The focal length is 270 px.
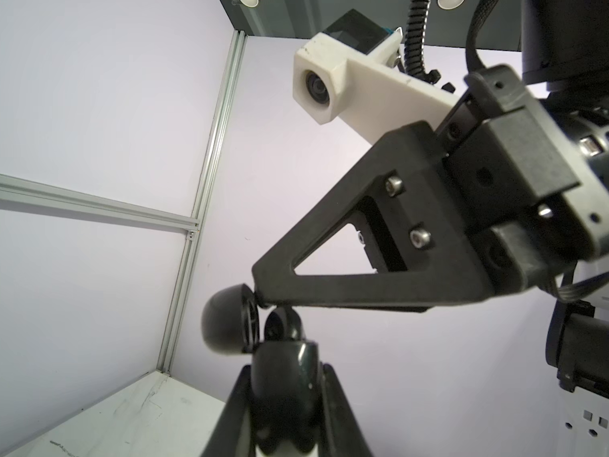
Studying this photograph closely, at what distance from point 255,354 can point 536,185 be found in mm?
93

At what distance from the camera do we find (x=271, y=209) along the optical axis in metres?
0.752

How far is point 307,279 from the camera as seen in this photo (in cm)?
10.4

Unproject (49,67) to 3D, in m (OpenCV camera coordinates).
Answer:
(-0.375, -0.222, 0.374)

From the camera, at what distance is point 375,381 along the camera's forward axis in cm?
67.0

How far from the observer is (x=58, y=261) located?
43.9 centimetres

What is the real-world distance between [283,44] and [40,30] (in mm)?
576

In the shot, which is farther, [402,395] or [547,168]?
[402,395]

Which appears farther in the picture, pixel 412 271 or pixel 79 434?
pixel 79 434

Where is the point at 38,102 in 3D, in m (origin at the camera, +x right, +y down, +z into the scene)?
(-0.386, -0.170, 0.368)

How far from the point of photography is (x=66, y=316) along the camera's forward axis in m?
0.472

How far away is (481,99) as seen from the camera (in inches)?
3.72

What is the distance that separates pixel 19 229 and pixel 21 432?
0.334m

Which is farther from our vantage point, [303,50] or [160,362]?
[160,362]

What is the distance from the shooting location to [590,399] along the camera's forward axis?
30.0 cm

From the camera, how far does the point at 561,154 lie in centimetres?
8.5

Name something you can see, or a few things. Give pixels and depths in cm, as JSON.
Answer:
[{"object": "small black earbud", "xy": [282, 323], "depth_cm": 8.2}, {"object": "round black charging case", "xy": [286, 402], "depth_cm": 7.0}]

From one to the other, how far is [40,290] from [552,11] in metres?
0.646
